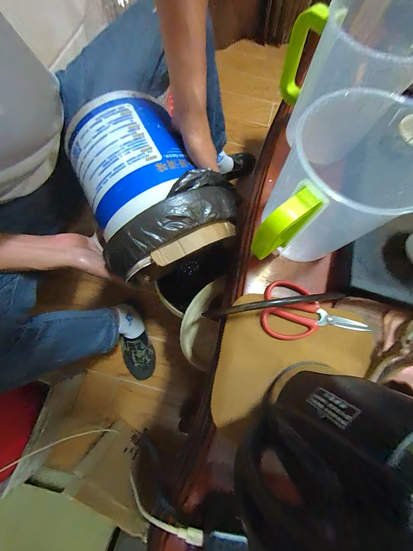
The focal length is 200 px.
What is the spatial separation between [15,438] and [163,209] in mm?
604

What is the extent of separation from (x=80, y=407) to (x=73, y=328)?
1.289 ft

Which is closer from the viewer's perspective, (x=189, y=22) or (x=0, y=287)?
(x=189, y=22)

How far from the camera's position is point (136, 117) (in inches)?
11.82

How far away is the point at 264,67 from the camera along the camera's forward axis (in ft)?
3.503

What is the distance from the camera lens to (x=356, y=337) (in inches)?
10.84

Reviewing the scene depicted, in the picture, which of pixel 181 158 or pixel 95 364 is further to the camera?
pixel 95 364

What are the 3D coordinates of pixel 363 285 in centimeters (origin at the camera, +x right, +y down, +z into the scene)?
(19.7, 1.2, 25.4)

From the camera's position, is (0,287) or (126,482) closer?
(0,287)

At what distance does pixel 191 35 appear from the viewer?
9.06 inches

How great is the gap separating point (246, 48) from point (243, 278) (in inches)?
56.22

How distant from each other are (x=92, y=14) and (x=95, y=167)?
2.601ft

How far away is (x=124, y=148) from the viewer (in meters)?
0.290

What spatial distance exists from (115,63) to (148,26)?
0.332 ft

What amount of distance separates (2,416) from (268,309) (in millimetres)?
654

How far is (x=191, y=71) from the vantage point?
0.253 m

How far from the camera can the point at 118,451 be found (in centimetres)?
53.9

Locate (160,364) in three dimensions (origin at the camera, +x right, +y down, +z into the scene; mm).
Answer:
(-153, 294, 673)

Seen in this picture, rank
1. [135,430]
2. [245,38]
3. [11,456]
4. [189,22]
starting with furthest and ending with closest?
[245,38], [135,430], [11,456], [189,22]

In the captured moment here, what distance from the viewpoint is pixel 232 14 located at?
101.6 centimetres

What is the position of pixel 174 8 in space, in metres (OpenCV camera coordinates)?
(-0.035, -0.293, 0.223)

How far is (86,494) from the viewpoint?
418mm

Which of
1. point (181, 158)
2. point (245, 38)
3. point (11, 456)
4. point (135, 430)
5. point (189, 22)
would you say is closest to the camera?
point (189, 22)
